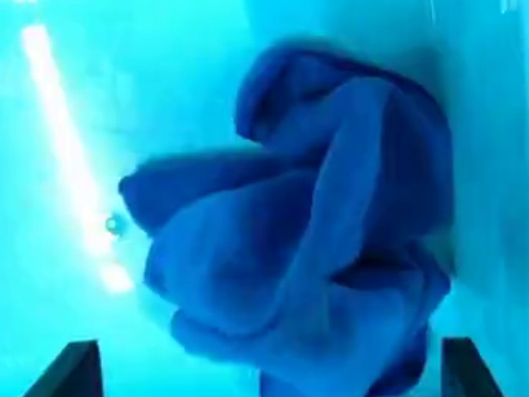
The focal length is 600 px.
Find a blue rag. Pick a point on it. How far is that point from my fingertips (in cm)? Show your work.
Where the fingertips would meet: pixel (276, 345), depth ≈ 15.6 cm
Blue rag: pixel (292, 263), depth ≈ 21.2 cm
Forward = object depth - fingertip depth = 21.2 - 15.6 = 5.6 cm
Right of the fingertips ≈ 0.3 cm
Down from the fingertips ≈ -0.9 cm
Straight-line distance = sqrt(forward^2 + right^2 + down^2) = sqrt(5.6^2 + 0.3^2 + (-0.9)^2) = 5.7 cm
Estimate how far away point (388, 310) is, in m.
0.219
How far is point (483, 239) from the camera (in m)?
0.214
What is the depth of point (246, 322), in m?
0.210
